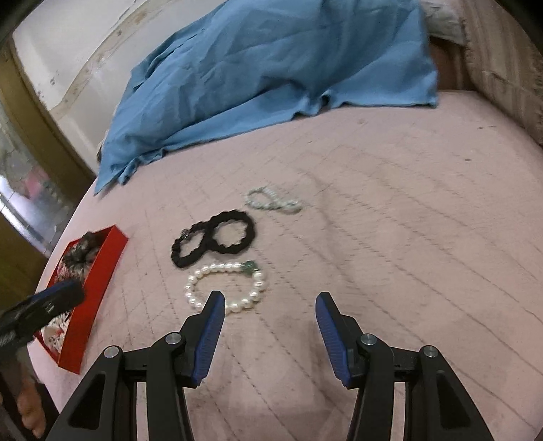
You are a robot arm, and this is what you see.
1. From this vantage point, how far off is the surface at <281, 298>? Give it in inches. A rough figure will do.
about 6 inches
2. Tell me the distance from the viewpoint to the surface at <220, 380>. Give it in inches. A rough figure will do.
about 5 inches
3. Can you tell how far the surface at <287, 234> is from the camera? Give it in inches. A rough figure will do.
about 8 inches
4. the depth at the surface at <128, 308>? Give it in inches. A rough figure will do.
about 8 inches
